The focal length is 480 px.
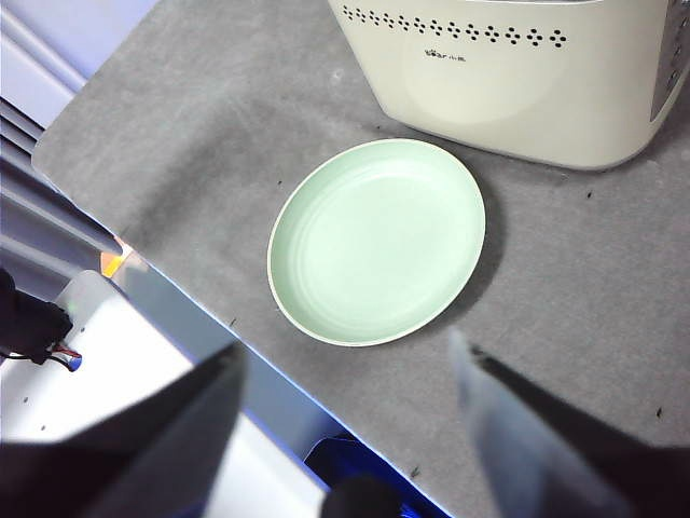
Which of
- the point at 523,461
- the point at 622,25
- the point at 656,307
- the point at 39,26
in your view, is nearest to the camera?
the point at 523,461

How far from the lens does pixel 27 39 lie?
1.290 meters

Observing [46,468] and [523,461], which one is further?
[523,461]

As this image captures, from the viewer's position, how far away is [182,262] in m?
0.529

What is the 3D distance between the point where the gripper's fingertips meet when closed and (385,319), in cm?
26.3

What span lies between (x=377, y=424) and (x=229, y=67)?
0.516m

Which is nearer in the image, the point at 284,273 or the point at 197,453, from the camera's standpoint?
the point at 197,453

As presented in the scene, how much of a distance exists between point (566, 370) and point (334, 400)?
6.88 inches

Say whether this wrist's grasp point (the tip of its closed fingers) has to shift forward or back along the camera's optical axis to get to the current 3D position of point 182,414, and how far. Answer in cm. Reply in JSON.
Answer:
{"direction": "back", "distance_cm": 4.4}

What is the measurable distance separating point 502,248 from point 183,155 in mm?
418

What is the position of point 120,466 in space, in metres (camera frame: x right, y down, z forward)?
(-0.034, 0.030, 0.071)

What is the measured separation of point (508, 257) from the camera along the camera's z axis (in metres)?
0.386

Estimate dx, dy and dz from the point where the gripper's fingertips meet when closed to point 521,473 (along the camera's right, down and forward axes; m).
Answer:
(0.033, 0.016, -0.038)

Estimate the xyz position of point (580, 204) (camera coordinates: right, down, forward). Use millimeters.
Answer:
(178, -41, 382)

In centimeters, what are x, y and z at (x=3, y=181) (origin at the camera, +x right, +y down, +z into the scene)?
(-104.8, -22.6, 146.0)

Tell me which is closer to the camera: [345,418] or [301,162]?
[345,418]

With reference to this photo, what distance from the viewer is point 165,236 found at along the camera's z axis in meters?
0.560

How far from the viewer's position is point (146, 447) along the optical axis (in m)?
0.078

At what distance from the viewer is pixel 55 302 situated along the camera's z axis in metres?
0.576

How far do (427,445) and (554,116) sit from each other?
0.813 ft

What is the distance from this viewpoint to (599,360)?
330mm

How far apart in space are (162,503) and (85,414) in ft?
1.561

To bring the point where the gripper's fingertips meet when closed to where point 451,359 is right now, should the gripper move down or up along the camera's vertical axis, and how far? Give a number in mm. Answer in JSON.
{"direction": "down", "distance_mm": 52}

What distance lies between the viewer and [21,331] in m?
0.488

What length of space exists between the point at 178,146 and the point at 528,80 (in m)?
0.459

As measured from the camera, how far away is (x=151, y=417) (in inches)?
3.41

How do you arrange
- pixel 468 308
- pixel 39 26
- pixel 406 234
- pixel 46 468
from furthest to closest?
1. pixel 39 26
2. pixel 406 234
3. pixel 468 308
4. pixel 46 468
